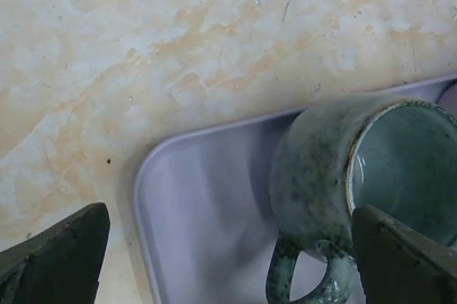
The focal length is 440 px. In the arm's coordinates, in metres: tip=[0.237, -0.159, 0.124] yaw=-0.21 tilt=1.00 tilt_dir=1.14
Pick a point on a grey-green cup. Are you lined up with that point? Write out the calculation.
Grey-green cup: pixel (391, 153)
Where the gripper would land if lowered vertically: (170, 211)
Offset right in the picture: about 0.128 m
Offset up in the picture: about 0.034 m
Picture right, in the arm's axes = (cos(yaw), sin(yaw)) = (cos(-0.21), sin(-0.21)) = (0.978, -0.208)
Picture up, in the arm's axes = (-sin(yaw), cos(yaw)) = (0.208, 0.978)
Move = offset right * picture right + offset up * picture up = 0.128 * (0.978, -0.208) + 0.034 * (0.208, 0.978) = (0.132, 0.007) m
Target = tip + move = (0.237, -0.159) + (0.132, 0.007) = (0.369, -0.152) m
Length of the move = sqrt(0.132^2 + 0.007^2) = 0.132 m
Lined up (within 0.02 m)? 0.132 >= 0.02, so no
